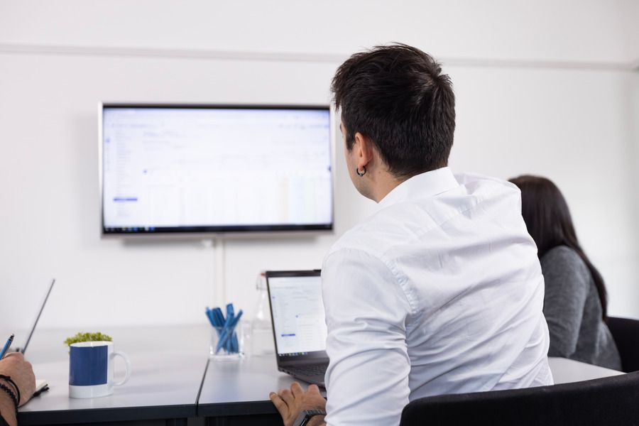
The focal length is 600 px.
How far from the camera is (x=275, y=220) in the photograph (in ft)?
8.64

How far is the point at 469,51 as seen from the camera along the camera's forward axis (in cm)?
292

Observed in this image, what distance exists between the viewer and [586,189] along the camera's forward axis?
2977 mm

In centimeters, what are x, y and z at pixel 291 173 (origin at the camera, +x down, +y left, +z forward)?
(-17, 12, 264)

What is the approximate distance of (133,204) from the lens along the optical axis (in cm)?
254

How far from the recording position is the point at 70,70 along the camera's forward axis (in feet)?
8.60

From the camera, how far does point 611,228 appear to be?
2988mm

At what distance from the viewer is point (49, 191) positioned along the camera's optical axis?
2.59m

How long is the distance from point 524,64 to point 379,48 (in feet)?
6.78

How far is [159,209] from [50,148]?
21.8 inches

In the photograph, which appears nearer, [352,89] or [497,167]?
[352,89]

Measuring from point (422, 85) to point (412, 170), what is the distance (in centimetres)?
16

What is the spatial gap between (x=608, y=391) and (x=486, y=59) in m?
2.31

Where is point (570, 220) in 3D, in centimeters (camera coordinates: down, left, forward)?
(3, -91, 217)

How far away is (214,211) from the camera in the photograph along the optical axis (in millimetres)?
2596

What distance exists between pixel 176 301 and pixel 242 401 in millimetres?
1395

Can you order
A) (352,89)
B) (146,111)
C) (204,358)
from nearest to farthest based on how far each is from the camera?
(352,89) < (204,358) < (146,111)

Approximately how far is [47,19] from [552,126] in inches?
95.7

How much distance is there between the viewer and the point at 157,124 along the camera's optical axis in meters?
2.56

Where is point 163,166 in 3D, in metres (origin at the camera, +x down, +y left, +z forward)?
(-0.20, 0.67, 2.57)

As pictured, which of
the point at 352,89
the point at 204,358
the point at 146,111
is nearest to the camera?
the point at 352,89

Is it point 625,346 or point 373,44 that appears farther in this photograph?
point 373,44

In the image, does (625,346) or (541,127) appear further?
(541,127)
